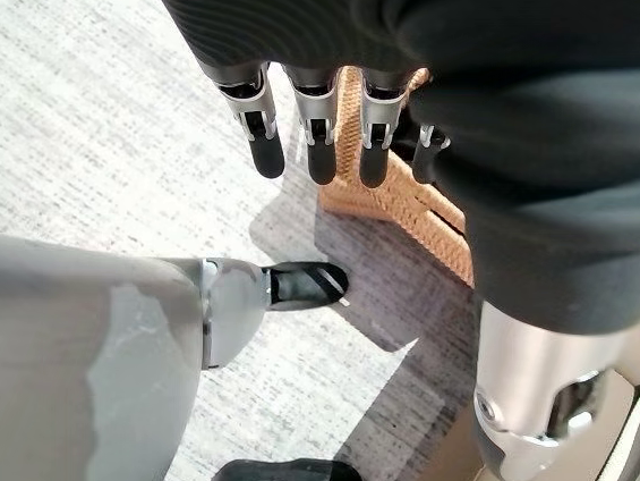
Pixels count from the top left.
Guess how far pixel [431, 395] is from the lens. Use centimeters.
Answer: I'd say 51.1 cm.
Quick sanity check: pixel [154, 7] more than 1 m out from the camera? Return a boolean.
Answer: False
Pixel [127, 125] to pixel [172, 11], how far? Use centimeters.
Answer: Straight line: 53.1 cm.
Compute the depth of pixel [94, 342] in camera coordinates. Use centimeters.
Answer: It's roughly 11.5 cm from the lens.
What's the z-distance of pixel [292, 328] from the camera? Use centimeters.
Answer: It's 51.4 cm away.
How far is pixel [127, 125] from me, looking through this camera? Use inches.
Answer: It's 21.1 in away.
